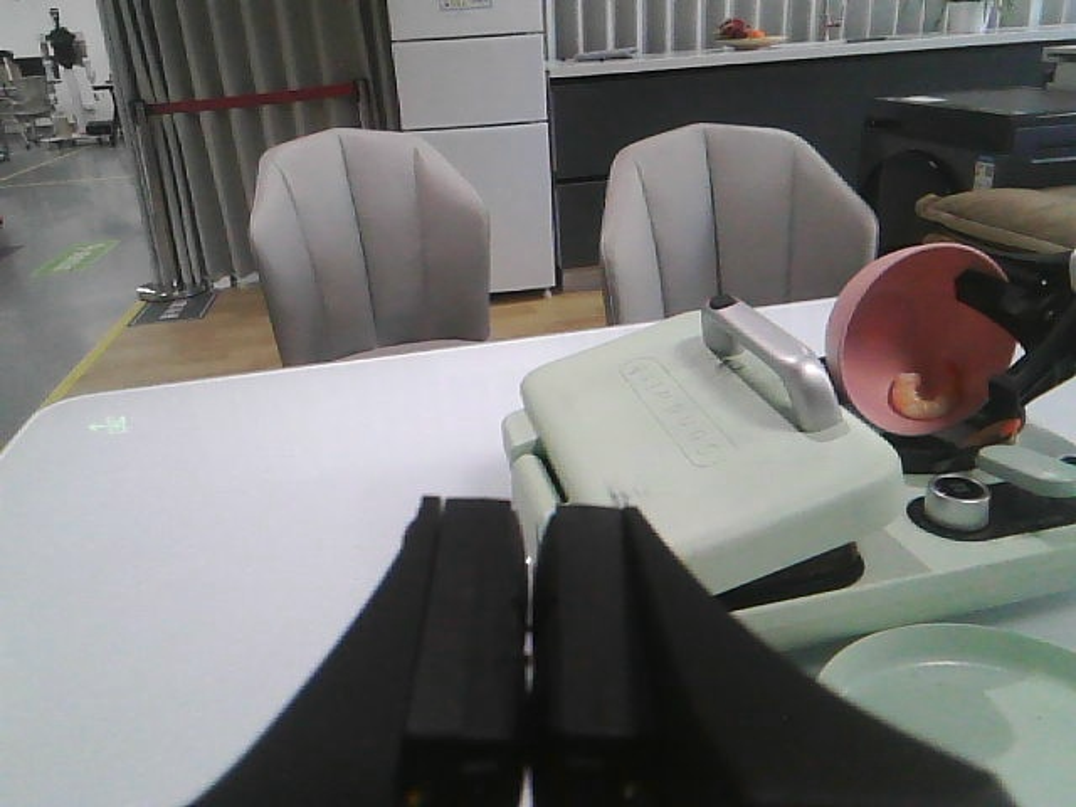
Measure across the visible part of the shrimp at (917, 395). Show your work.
True span ≈ 4.7 cm
Opposite edges: (889, 399), (959, 391)
Span in the image = √((959 - 889)² + (399 - 391)²) = 70 px
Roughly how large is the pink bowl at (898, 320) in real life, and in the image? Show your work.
True span ≈ 12.3 cm
Opposite edges: (905, 249), (933, 432)
Span in the image = √((933 - 905)² + (432 - 249)²) = 185 px
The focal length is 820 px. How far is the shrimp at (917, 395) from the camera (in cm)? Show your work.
Depth = focal length · true span / span in the image = 820 · 4.7 / 70 = 55.1 cm
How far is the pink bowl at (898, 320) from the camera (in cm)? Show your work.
Depth = focal length · true span / span in the image = 820 · 12.3 / 185 = 54.5 cm
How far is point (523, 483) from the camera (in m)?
0.53
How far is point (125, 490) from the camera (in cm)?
69.6
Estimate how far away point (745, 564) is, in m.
0.41
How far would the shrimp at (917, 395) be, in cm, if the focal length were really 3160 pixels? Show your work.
Depth = focal length · true span / span in the image = 3160 · 4.7 / 70 = 212.2 cm
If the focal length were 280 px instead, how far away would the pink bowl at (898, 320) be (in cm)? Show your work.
Depth = focal length · true span / span in the image = 280 · 12.3 / 185 = 18.6 cm
